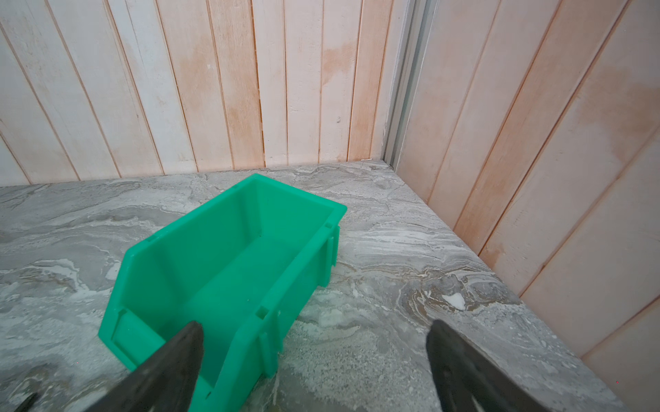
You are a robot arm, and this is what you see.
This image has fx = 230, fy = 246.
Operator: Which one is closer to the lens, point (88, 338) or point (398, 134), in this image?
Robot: Point (88, 338)
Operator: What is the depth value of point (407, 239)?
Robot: 31.1 cm
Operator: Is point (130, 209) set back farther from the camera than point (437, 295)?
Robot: Yep
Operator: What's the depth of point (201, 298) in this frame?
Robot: 23.4 cm
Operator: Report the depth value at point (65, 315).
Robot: 21.5 cm
